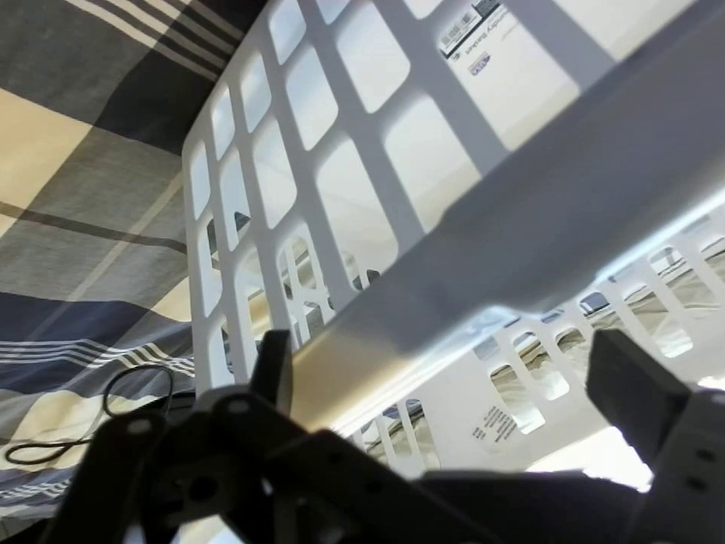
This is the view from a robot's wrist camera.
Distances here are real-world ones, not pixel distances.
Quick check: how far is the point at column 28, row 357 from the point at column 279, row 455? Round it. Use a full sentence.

The straight-line distance between the point at column 28, row 357 and the point at column 279, row 455 is 20 inches.

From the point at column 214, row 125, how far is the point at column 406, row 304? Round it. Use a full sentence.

The real-world distance between the point at column 214, row 125 and the point at column 406, row 304 is approximately 9 inches.

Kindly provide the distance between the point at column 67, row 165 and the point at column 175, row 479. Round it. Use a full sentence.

As the crow flies, the point at column 67, row 165 to the point at column 175, row 479 is 13 inches.

